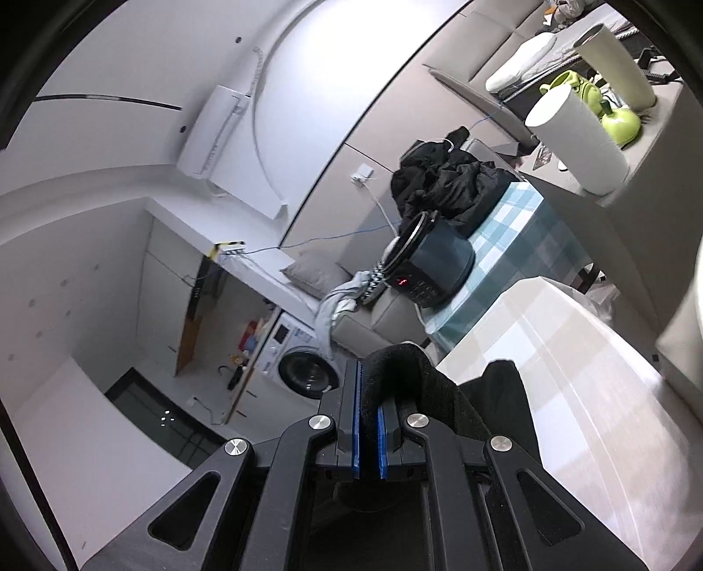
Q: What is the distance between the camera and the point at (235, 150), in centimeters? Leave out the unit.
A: 214.9
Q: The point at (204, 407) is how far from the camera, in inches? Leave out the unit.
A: 105.1
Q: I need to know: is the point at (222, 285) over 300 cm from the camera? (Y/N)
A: N
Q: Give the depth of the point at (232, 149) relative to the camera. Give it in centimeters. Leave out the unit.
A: 214.3
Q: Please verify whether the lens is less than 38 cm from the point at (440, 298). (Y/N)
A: N
